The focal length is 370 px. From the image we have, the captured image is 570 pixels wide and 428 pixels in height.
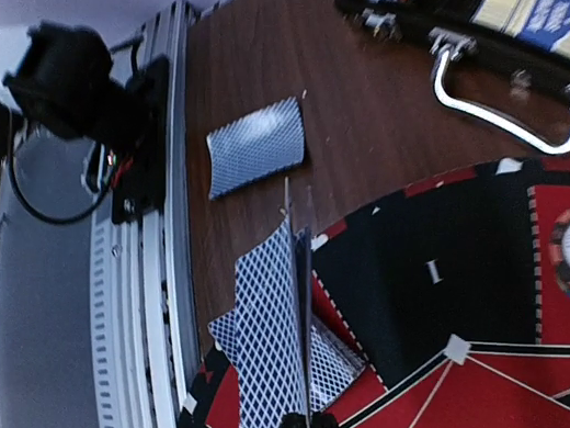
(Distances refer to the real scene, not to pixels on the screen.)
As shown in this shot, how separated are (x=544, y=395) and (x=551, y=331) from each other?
34 mm

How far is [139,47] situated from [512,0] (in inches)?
17.61

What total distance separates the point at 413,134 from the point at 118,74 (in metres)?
0.414

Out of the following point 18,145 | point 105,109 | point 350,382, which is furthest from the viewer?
point 18,145

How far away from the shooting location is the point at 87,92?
0.271 metres

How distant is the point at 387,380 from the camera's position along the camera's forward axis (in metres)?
0.188

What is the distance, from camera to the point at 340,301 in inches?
8.49

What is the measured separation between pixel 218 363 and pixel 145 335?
89 mm

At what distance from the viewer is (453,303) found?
0.601 feet

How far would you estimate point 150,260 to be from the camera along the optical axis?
311mm

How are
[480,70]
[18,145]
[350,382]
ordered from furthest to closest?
[18,145] > [480,70] > [350,382]

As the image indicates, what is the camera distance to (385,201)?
0.723 feet

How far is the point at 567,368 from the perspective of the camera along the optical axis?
14.1cm

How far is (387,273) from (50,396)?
1.334ft

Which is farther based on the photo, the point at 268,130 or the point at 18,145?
the point at 18,145

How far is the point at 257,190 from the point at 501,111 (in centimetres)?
17.9

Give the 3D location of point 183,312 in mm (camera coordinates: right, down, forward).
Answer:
(-82, 78, 285)

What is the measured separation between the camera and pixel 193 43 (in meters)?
0.386

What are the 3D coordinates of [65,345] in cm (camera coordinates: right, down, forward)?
(-24.6, 14.2, 34.8)

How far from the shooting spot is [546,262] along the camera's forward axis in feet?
0.534

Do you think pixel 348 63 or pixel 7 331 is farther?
pixel 7 331

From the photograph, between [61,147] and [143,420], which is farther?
[61,147]

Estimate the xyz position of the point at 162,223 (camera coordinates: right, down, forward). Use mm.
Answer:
(-109, 8, 322)
